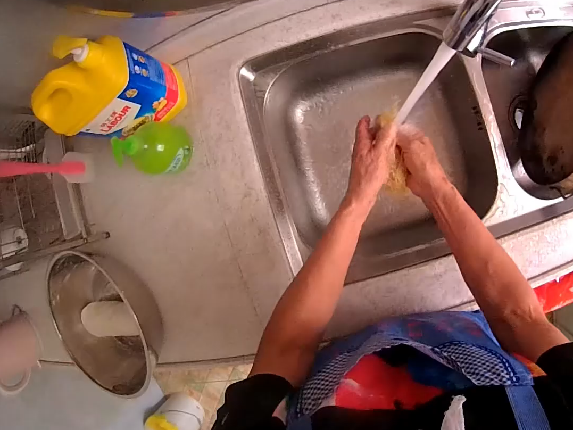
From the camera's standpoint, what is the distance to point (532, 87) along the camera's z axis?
53.0 cm

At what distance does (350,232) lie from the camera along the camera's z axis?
1.290ft

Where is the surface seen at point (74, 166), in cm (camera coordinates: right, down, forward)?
(-39.2, -7.7, 50.0)

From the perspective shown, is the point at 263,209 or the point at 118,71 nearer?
the point at 118,71

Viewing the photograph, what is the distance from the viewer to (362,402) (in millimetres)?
233

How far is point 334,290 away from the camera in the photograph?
1.290ft

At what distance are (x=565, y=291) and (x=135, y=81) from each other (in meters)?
0.92

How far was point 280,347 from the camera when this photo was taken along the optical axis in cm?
35.3

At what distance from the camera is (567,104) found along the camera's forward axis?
0.39 m

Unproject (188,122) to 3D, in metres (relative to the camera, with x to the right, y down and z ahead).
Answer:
(-0.176, -0.156, 0.538)

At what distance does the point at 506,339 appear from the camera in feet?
0.97

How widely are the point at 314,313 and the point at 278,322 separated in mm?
44

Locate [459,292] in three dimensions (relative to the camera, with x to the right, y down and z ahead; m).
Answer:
(0.271, 0.130, 0.461)

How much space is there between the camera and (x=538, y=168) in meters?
0.47

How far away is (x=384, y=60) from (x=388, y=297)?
0.50 m

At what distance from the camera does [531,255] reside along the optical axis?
42.5cm

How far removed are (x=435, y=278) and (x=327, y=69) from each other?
47.1cm

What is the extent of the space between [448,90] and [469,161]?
0.15 m

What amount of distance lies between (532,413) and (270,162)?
1.642 ft
